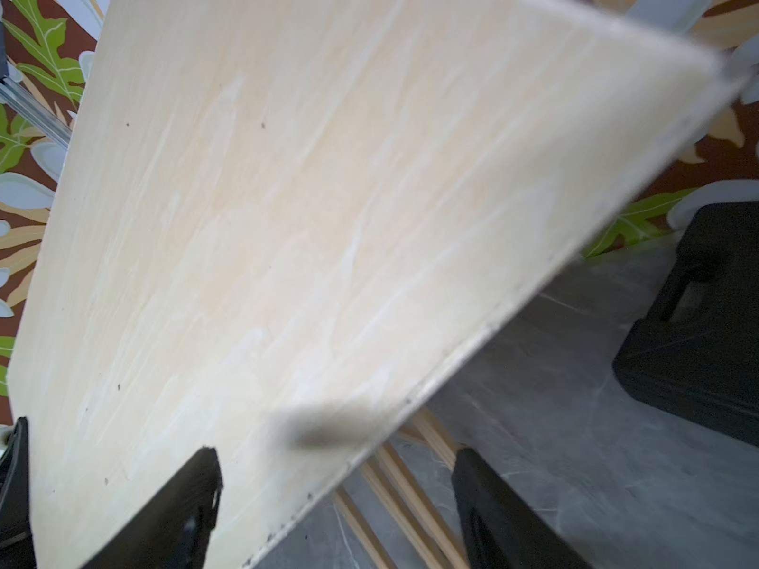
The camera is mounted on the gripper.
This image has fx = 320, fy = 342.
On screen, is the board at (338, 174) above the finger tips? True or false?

True.

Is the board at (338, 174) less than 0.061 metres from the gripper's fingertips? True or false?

False.

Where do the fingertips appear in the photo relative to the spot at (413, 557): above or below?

Above.

